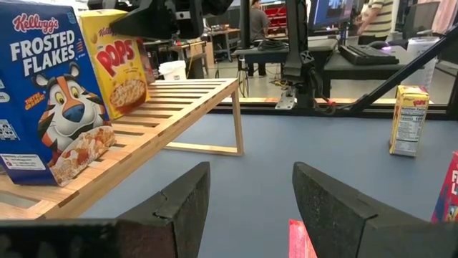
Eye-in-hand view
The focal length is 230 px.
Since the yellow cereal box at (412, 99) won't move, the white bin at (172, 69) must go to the right in the image to meet it.
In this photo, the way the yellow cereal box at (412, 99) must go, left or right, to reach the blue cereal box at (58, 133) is left.
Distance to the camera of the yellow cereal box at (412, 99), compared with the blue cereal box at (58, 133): farther.
